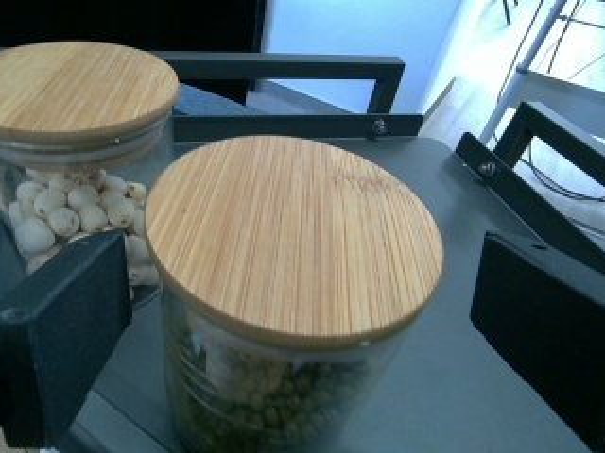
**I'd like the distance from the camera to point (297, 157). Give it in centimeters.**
11.1 centimeters.

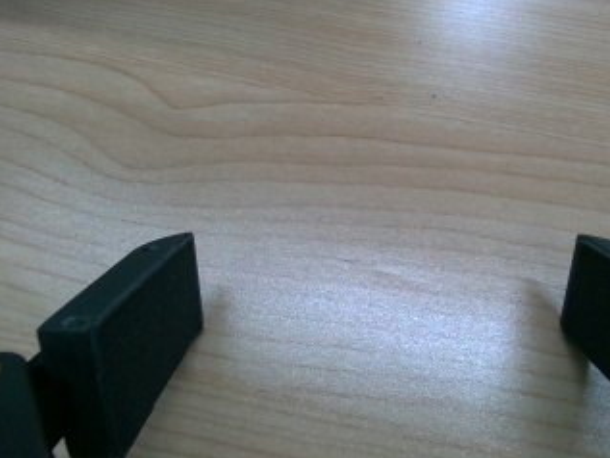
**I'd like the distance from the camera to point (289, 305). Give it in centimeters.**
10.3 centimeters.

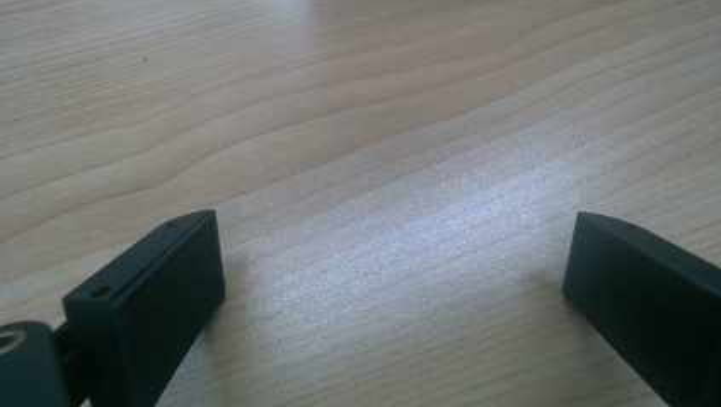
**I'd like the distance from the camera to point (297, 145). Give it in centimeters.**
12.1 centimeters.

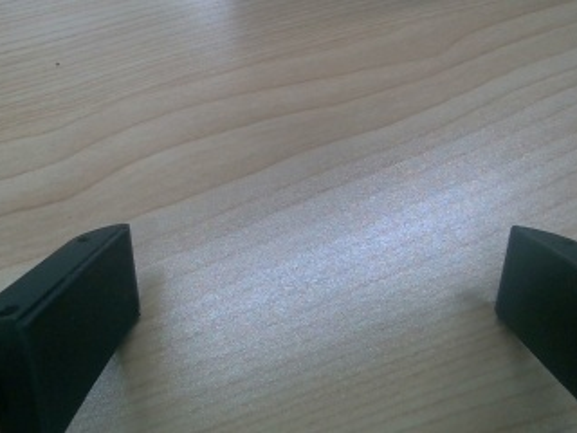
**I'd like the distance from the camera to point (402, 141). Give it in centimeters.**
12.4 centimeters.

